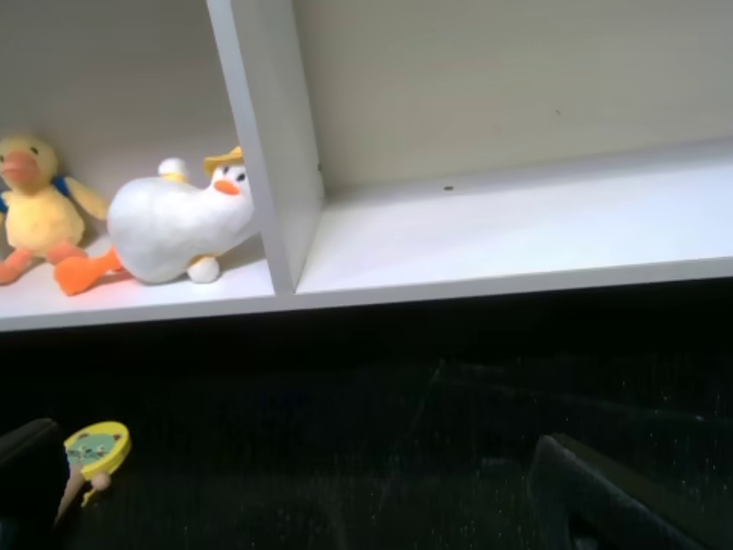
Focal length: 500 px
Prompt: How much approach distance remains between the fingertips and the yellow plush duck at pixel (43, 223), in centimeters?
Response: about 33.2 centimeters

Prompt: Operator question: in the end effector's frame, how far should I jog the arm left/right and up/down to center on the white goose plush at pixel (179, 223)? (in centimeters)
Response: 9.0 centimeters to the left, 5.4 centimeters down

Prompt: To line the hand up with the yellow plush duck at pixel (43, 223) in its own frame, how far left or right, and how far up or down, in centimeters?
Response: 23.6 centimeters to the left, 9.1 centimeters down

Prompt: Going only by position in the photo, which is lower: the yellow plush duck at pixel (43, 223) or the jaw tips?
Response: the jaw tips

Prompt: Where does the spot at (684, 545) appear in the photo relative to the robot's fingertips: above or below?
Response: below

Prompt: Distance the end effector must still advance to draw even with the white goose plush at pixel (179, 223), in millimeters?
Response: about 243 millimeters

